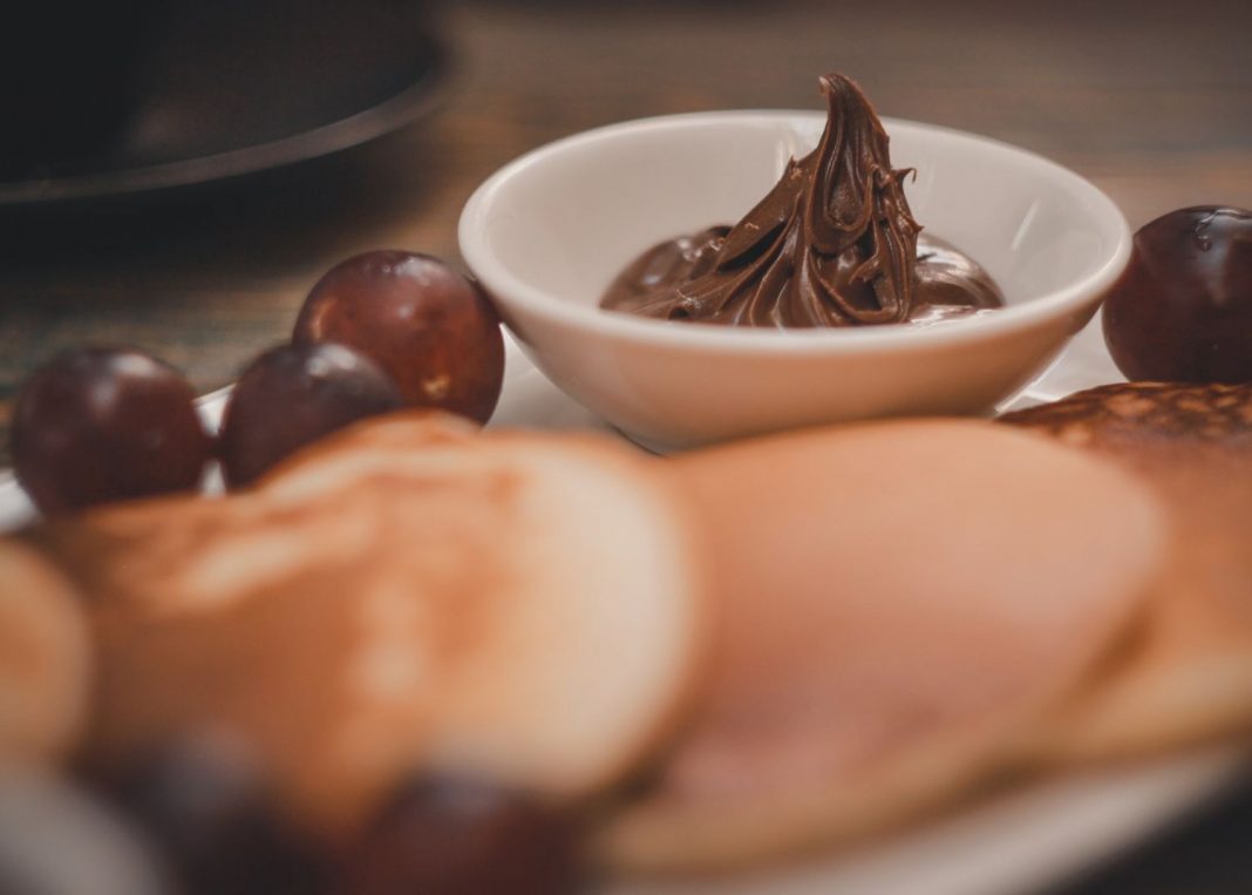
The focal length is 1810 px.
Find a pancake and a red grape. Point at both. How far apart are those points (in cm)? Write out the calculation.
Pancake: pixel (401, 615), depth ~ 16.9 cm
Red grape: pixel (413, 329), depth ~ 22.8 cm
Gap in the image plane ~ 3.1 cm
Depth gap = 22.8 - 16.9 = 5.9 cm
Straight-line distance = sqrt(gap in the image plane**2 + depth gap**2) = sqrt(3.1**2 + 5.9**2) = 6.7 cm
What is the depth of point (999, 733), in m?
0.166
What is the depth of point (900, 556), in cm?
18.2
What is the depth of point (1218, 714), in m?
0.172
